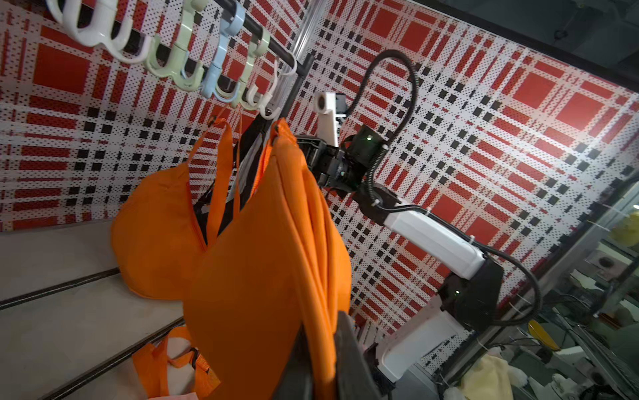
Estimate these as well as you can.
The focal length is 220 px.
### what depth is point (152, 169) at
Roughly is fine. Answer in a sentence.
Relative to the camera, point (152, 169) sits at a depth of 68 centimeters.

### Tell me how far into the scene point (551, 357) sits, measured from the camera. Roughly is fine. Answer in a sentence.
Measured from the camera, point (551, 357) is 62 centimeters away.

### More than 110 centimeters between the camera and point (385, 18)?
No.

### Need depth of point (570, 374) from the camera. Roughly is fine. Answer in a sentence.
The estimated depth of point (570, 374) from the camera is 63 centimeters.

